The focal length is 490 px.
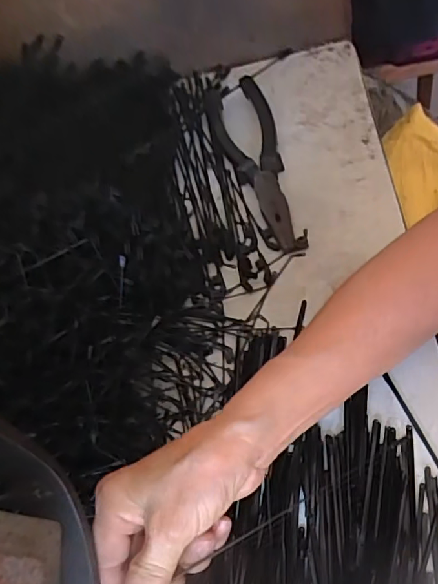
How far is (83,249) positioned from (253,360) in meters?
0.148

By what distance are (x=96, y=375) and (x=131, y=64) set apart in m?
0.328

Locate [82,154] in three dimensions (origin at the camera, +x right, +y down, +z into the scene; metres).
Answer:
(-0.095, -0.093, 0.470)

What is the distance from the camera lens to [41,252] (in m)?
0.423

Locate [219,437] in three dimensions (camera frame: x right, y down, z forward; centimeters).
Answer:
(0.1, 7.6, 24.7)

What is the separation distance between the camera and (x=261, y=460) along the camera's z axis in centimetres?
25.9

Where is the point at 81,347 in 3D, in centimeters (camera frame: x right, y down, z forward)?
(-8.8, 4.6, 37.2)

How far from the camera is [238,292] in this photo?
16.40 inches

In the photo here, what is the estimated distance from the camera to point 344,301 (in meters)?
0.288

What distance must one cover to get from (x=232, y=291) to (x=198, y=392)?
0.090 meters

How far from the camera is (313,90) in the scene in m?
0.516

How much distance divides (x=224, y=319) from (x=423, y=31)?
771 mm

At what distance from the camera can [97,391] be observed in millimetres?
365

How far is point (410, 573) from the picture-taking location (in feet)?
0.837

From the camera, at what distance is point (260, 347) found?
15.03 inches

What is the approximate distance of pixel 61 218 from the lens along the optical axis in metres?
0.425
